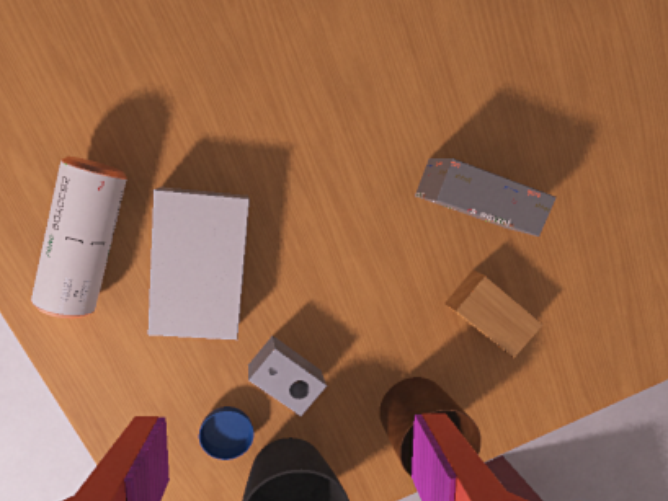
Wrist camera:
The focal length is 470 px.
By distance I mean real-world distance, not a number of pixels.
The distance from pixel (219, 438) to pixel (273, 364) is 115 mm.
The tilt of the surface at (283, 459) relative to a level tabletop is 80 deg.
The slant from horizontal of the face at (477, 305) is 0 deg.
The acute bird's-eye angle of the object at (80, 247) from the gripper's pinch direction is 72 deg.
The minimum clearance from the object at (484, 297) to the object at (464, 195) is 51 mm.
